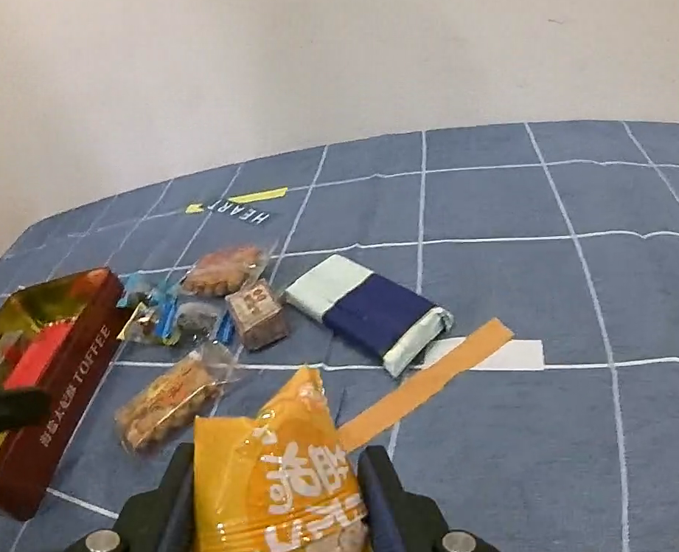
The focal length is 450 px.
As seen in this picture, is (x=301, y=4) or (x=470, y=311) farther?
(x=301, y=4)

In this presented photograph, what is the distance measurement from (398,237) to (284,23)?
0.31 meters

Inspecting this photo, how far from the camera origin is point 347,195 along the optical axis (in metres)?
0.46

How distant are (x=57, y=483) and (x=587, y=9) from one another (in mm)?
680

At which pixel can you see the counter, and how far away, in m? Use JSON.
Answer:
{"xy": [618, 452], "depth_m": 0.186}

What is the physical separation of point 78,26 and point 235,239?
0.43 meters

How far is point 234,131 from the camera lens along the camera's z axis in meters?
0.59

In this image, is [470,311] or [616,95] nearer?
[470,311]

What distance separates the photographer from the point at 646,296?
25.6 cm

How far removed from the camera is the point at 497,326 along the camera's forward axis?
10.80 inches

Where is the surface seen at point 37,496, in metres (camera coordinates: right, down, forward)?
(-0.214, 0.154, 0.243)

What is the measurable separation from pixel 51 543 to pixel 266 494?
0.25 metres

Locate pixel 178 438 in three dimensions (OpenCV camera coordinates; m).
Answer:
(-0.103, 0.104, 0.266)

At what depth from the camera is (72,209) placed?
29.19 inches

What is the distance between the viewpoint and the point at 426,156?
0.48 meters

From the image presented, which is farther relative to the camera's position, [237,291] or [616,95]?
[616,95]

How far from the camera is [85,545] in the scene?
0.202 feet

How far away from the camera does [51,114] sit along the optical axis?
2.010ft
